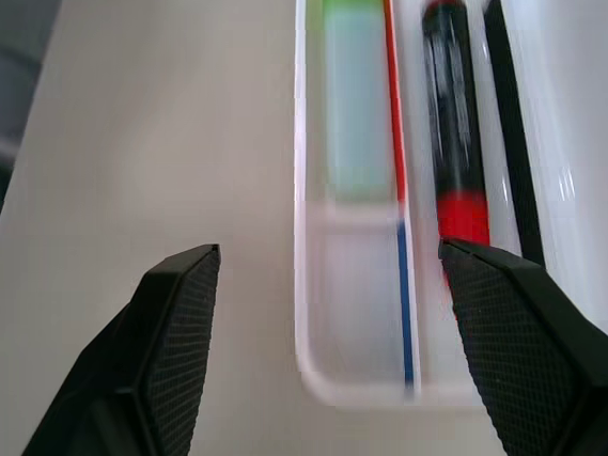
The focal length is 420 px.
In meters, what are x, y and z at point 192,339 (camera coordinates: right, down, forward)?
(-0.021, 0.021, 0.079)

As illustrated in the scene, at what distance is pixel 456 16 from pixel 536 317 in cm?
14.9

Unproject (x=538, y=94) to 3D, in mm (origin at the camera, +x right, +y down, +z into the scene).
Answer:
(94, -54, 168)

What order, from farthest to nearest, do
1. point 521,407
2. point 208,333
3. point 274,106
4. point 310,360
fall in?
point 274,106, point 310,360, point 208,333, point 521,407

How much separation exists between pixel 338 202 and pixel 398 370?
0.066 metres

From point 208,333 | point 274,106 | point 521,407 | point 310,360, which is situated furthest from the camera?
point 274,106

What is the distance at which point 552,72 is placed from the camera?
0.536ft

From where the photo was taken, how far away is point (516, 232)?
6.53 inches

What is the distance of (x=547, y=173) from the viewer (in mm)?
162

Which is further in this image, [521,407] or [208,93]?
[208,93]

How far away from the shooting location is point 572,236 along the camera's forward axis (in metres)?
0.154

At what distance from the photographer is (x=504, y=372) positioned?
0.246 feet

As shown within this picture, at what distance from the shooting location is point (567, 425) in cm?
6.3

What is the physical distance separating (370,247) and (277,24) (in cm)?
10.8

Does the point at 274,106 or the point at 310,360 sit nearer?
the point at 310,360

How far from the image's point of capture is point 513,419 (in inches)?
2.85

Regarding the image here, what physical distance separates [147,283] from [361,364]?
0.097 m

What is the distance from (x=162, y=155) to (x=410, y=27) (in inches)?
4.83

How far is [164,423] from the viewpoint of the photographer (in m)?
0.063

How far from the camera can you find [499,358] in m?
0.077

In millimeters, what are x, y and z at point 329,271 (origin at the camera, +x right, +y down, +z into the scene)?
(10, 16, 160)

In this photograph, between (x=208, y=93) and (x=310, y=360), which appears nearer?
(x=310, y=360)

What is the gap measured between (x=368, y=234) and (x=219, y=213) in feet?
0.192
